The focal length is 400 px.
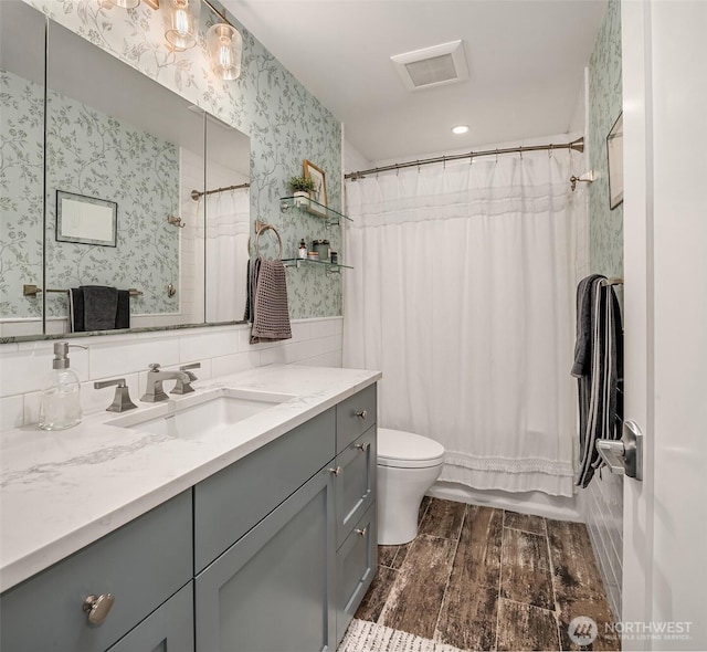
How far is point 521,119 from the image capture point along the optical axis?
8.25 feet

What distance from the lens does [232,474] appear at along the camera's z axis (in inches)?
32.4

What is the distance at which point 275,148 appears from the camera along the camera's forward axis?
1931 mm

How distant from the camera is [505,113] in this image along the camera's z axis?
2.43m

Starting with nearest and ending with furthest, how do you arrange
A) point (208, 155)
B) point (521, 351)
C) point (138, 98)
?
point (138, 98), point (208, 155), point (521, 351)

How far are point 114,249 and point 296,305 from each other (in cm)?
106

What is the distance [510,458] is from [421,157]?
2.24 m

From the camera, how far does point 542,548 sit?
200cm

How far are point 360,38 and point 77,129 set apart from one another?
1.29 meters

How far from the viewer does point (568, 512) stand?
2283 mm

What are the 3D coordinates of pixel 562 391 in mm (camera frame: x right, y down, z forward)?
(1170, 367, 2230)

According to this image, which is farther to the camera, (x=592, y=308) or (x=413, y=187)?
(x=413, y=187)

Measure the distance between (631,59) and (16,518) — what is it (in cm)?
113

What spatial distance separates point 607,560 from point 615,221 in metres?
1.36

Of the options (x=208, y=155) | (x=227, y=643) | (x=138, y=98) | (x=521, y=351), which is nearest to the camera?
(x=227, y=643)

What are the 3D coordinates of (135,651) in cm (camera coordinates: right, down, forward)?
(-34, 50, 61)

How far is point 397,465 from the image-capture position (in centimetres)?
194

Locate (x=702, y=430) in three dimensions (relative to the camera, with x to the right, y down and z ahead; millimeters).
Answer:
(382, 114, 437)

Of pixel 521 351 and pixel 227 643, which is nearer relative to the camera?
pixel 227 643

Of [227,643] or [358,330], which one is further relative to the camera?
[358,330]

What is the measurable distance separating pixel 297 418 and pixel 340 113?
2.11 m

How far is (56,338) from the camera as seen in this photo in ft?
3.36

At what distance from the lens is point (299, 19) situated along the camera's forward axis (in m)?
1.66
